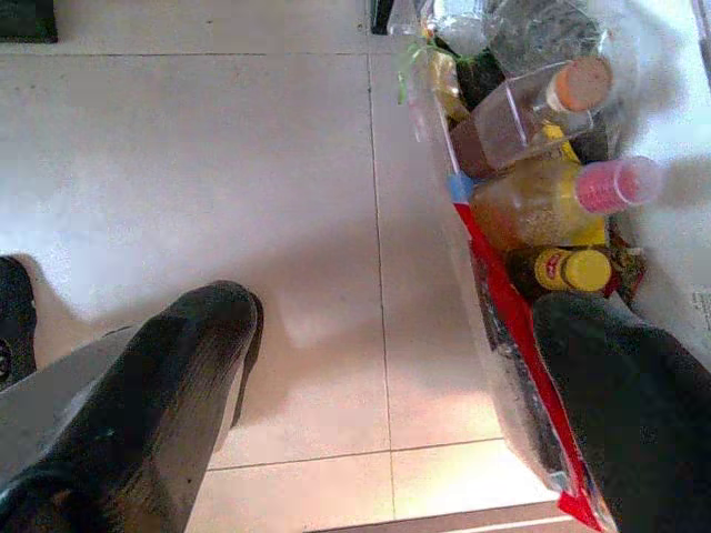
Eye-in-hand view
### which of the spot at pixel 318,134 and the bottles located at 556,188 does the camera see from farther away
spot at pixel 318,134

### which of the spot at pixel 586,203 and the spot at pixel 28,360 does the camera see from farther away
spot at pixel 28,360

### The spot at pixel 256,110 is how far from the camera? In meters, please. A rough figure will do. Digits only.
0.62

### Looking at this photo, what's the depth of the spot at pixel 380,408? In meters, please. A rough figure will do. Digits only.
0.66

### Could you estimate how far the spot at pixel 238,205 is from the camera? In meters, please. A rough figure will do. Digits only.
0.62

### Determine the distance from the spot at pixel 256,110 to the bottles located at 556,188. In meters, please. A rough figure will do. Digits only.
0.42

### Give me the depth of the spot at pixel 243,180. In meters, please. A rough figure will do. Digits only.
0.62

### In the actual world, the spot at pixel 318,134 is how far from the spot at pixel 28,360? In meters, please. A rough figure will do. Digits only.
0.49

